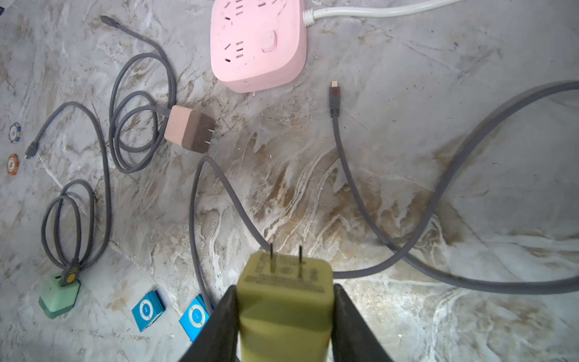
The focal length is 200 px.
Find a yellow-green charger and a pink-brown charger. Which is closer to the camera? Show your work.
Yellow-green charger: at (284, 313), depth ≈ 7.7 cm
Pink-brown charger: at (187, 128), depth ≈ 21.8 cm
Comparison: 7.7 < 21.8
Answer: yellow-green charger
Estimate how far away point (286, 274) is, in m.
0.083
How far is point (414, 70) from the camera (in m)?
0.172
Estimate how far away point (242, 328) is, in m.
0.082
